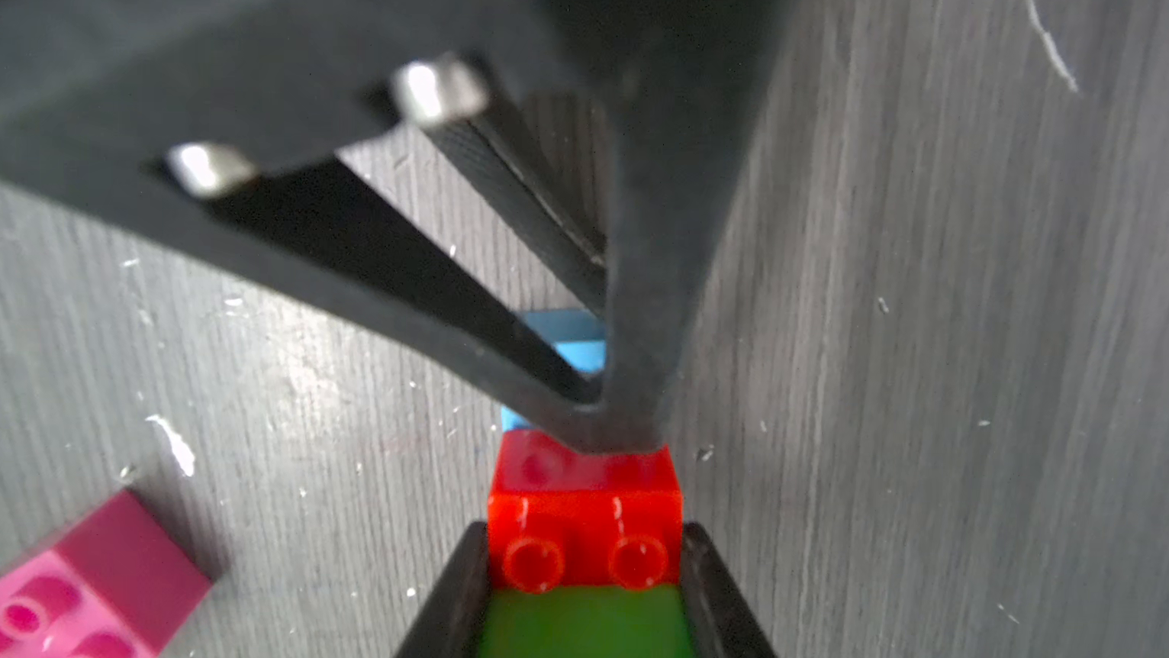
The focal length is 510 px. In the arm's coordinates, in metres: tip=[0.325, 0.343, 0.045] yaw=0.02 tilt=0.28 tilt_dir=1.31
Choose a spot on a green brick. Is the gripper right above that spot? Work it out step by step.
Green brick: at (577, 644)
Going straight down, the gripper lands at: (608, 547)
Gap right in the picture: about -0.006 m
Gap up in the picture: about 0.004 m
Picture right, in the arm's axes = (cos(yaw), sin(yaw)) = (cos(0.02), sin(0.02)) = (1.000, 0.020)
Picture up, in the arm's axes = (-sin(yaw), cos(yaw)) = (-0.020, 1.000)
Move = gap right * picture right + gap up * picture up = -0.006 * (1.000, 0.020) + 0.004 * (-0.020, 1.000) = (-0.006, 0.004) m
Goal = tip + move = (0.325, 0.343) + (-0.006, 0.004) = (0.319, 0.347) m
Length of the move = sqrt((-0.006)^2 + 0.004^2) = 0.007 m
Lined up (within 0.02 m)? 0.007 < 0.02, so yes
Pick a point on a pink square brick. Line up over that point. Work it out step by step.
Pink square brick: at (73, 622)
Going straight down, the gripper lands at: (608, 547)
Gap right in the picture: about -0.110 m
Gap up in the picture: about -0.024 m
Picture right, in the arm's axes = (cos(yaw), sin(yaw)) = (cos(0.02), sin(0.02)) = (1.000, 0.020)
Picture up, in the arm's axes = (-sin(yaw), cos(yaw)) = (-0.020, 1.000)
Move = gap right * picture right + gap up * picture up = -0.110 * (1.000, 0.020) + (-0.024) * (-0.020, 1.000) = (-0.110, -0.026) m
Goal = tip + move = (0.325, 0.343) + (-0.110, -0.026) = (0.215, 0.317) m
Length of the move = sqrt((-0.110)^2 + (-0.026)^2) = 0.113 m
Lined up to begin with (within 0.02 m)? 0.113 >= 0.02, so no
